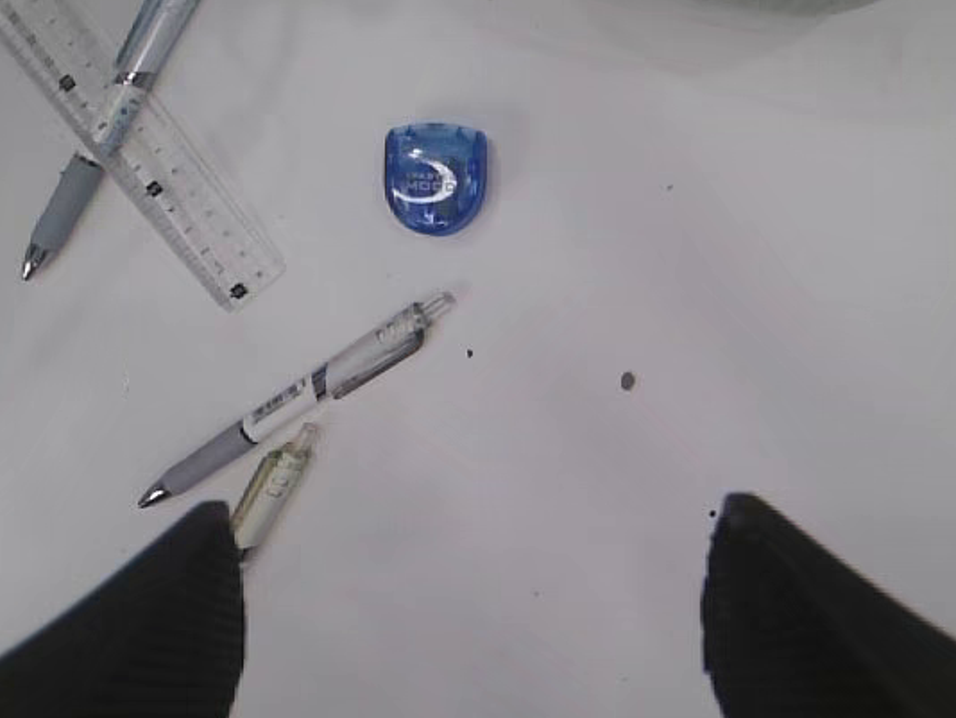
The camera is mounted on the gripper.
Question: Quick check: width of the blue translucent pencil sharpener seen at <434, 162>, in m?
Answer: Looks like 0.036 m.

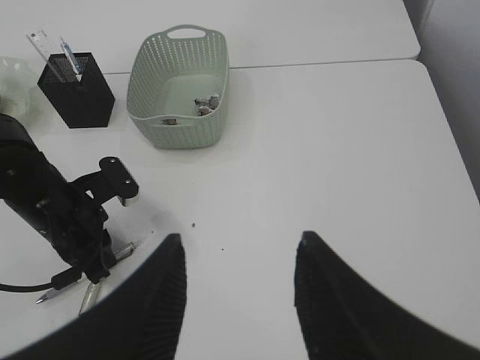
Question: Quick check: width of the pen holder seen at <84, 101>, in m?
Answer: Looks like 0.094 m.

